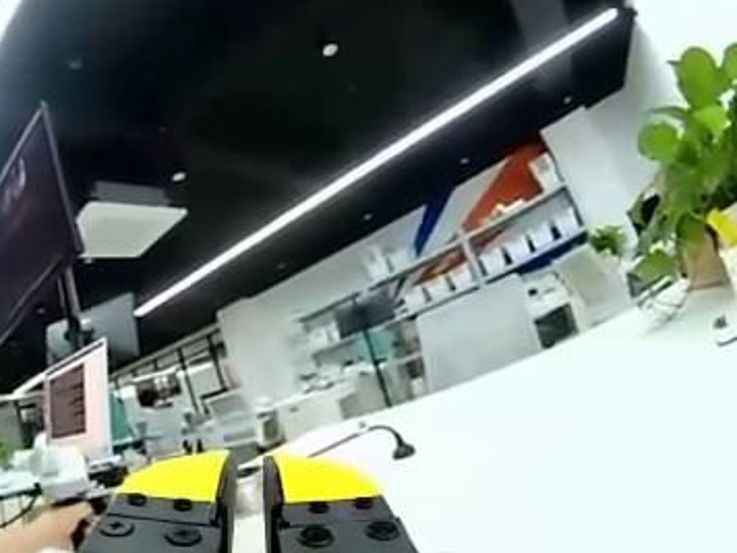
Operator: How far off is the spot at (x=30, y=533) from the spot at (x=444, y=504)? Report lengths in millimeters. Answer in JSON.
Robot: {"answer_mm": 456}
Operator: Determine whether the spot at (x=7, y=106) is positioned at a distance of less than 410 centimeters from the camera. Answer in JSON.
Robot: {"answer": true}
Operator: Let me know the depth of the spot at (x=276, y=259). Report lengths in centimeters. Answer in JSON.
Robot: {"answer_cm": 577.5}
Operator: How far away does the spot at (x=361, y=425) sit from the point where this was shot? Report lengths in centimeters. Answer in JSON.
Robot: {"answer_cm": 115.7}
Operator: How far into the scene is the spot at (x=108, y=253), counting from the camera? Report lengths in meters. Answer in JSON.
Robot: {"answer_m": 3.401}
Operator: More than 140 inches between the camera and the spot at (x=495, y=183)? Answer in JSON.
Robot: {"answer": true}
